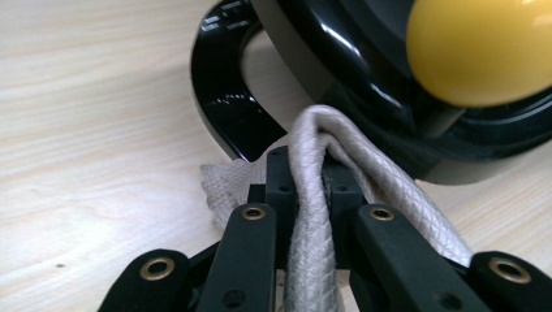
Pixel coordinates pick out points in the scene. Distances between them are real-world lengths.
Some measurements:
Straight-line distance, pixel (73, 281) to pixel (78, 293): 0.7cm.
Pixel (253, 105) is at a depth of 21.1cm.
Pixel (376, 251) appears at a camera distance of 6.2cm.
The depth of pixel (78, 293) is 13.9cm.
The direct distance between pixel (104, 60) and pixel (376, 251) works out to 25.1cm.
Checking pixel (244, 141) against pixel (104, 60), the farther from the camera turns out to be pixel (104, 60).
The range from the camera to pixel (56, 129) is 18.7cm.
